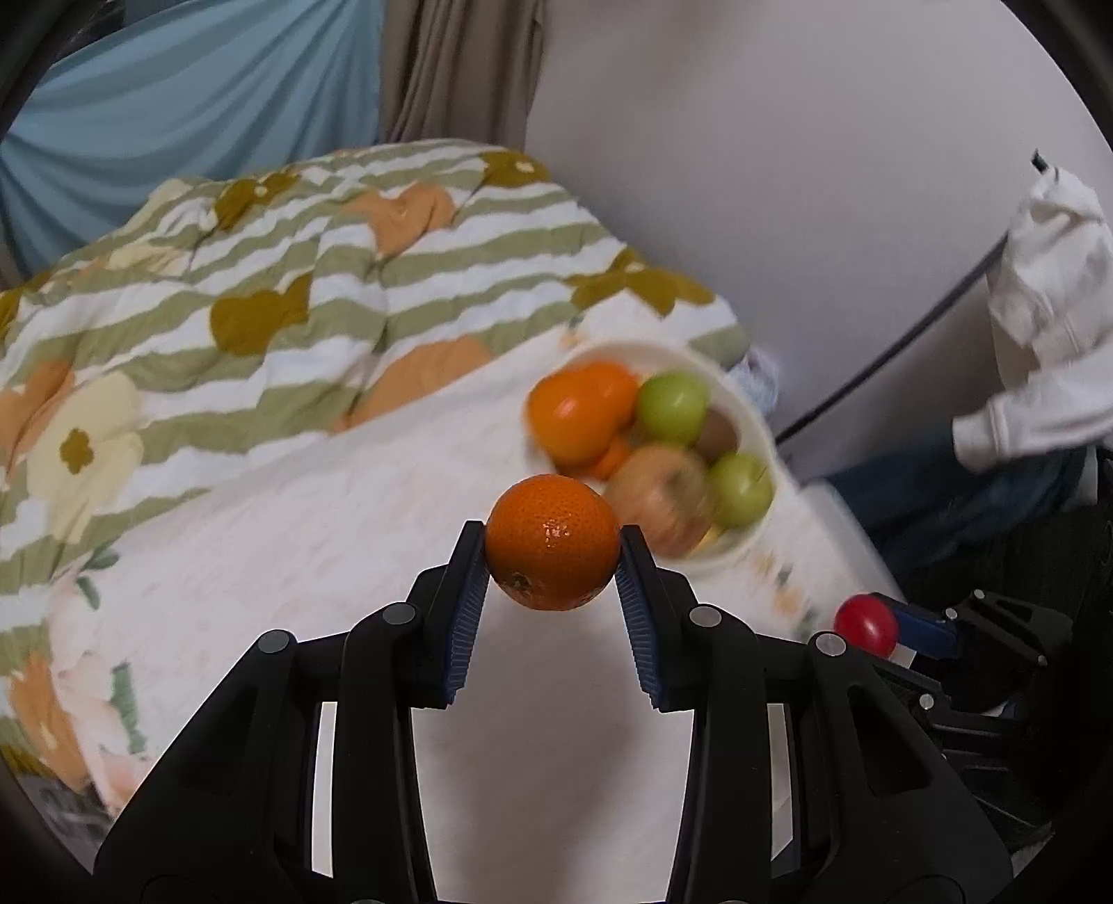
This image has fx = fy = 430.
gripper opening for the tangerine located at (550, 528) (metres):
0.033
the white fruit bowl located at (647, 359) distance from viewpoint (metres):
0.363
